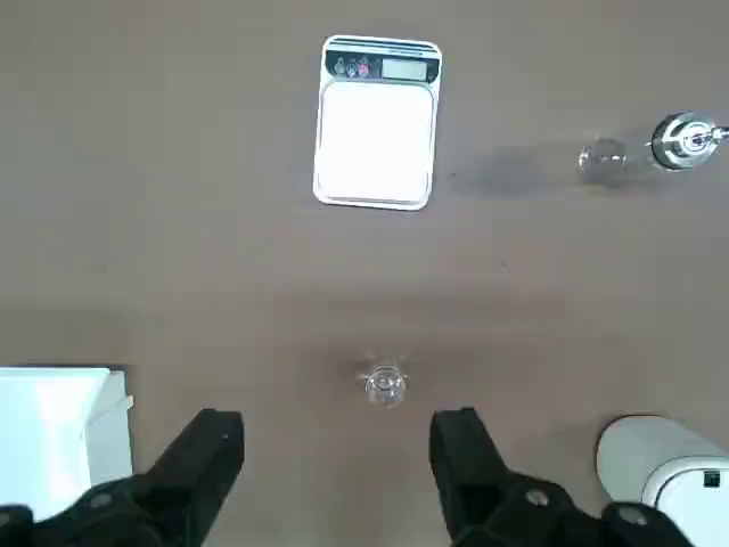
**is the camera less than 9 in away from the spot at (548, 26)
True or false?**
false

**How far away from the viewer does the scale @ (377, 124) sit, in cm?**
54.1 cm or so.

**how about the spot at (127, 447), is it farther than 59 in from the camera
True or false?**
false

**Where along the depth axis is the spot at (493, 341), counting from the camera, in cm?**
I'd say 60.9 cm.

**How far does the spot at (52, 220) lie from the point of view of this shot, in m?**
Looks like 0.593 m.

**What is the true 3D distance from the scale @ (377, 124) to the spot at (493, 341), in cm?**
It comes to 32.7 cm.

